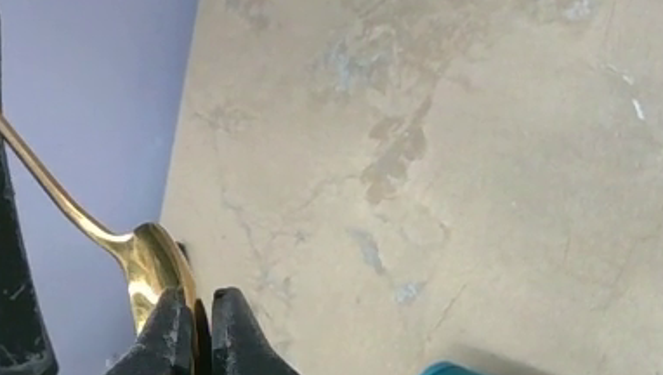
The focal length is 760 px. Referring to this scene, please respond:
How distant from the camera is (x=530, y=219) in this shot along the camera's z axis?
0.373 meters

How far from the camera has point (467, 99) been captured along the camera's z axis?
16.03 inches

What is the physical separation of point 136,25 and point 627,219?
0.479 m

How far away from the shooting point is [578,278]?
1.154ft

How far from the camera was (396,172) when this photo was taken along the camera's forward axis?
0.447 metres

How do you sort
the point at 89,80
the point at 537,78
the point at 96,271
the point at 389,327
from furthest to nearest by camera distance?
the point at 96,271, the point at 89,80, the point at 389,327, the point at 537,78

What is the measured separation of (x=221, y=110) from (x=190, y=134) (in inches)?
2.20

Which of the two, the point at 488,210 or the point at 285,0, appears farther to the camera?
the point at 285,0

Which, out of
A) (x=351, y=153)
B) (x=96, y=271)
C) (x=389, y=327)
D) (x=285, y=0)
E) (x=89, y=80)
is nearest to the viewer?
(x=389, y=327)

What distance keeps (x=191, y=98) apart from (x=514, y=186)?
354 millimetres

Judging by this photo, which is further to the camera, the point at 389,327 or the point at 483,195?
the point at 389,327

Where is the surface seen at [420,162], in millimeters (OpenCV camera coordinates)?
(47, -13, 432)

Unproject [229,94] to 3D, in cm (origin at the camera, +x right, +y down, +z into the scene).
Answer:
(-8.3, -7.4, 60.3)

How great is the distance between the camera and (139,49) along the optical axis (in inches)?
26.81

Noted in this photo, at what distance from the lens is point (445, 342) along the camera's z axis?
411mm

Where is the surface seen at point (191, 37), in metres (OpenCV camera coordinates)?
(-0.125, -0.132, 0.661)

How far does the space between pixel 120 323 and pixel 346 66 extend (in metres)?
0.419

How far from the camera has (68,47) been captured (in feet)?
2.116

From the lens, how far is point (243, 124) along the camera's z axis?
22.99 inches

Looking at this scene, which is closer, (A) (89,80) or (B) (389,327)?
(B) (389,327)

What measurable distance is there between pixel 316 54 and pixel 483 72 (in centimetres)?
14.5

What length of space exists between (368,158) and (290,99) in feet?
0.317

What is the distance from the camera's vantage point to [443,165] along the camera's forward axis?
1.371ft
